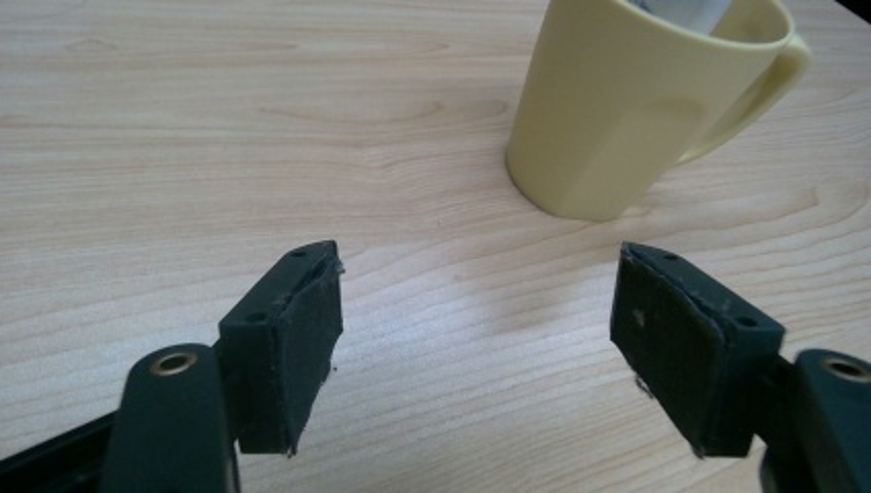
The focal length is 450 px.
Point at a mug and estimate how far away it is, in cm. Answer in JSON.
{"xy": [635, 101], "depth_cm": 16.2}
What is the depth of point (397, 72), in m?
0.269
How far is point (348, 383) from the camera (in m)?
0.157
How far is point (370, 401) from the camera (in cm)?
15.5
